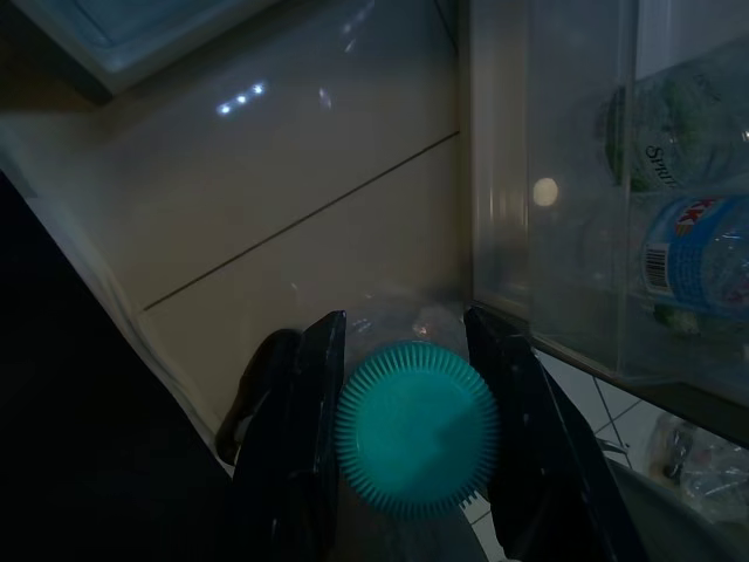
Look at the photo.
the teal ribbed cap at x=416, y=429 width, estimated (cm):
2.7
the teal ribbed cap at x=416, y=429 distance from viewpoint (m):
0.079
